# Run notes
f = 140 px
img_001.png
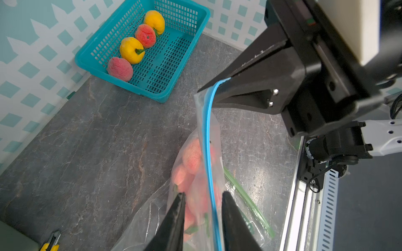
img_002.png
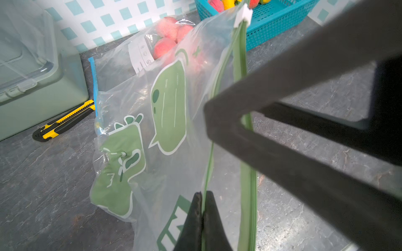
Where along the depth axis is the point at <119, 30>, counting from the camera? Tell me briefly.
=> 49 cm.
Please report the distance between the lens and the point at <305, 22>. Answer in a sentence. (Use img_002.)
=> Its depth is about 48 cm.
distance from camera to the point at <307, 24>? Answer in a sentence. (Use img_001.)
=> The camera is 10 cm from the point at <307, 24>.
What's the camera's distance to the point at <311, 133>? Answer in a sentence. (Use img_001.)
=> The depth is 12 cm.
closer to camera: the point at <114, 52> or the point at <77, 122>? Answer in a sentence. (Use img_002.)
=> It's the point at <77, 122>.
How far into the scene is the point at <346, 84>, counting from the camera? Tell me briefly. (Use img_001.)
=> Roughly 9 cm.
